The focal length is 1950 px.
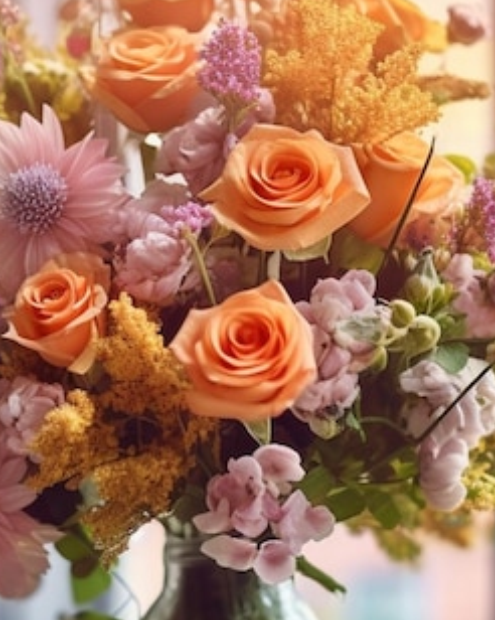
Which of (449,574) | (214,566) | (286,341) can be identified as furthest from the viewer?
(449,574)

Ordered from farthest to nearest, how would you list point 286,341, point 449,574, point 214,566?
point 449,574 > point 214,566 > point 286,341

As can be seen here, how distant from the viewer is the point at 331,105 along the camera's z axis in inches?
50.4

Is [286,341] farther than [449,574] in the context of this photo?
No

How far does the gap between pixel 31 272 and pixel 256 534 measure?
0.74 ft

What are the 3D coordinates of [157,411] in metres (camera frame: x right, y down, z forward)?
(-0.06, 0.06, 1.23)

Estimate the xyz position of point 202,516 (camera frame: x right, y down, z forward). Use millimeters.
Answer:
(-29, 131, 1229)

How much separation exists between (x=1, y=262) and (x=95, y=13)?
258 mm

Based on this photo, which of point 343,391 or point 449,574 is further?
point 449,574

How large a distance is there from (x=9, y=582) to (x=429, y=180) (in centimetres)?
39

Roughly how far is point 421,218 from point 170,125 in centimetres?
18

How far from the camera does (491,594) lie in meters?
2.40

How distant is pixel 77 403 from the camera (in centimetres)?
121

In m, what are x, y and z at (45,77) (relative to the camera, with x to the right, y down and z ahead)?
(-0.14, -0.16, 1.38)

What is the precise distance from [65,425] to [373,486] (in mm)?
231

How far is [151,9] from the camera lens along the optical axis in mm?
1389

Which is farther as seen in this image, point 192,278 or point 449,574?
point 449,574

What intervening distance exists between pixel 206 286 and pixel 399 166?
5.8 inches

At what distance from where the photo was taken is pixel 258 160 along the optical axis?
4.01ft

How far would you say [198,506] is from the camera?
51.4 inches

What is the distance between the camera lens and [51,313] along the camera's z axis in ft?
4.00

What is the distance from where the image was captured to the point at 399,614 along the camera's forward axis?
248cm

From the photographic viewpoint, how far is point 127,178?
52.1 inches
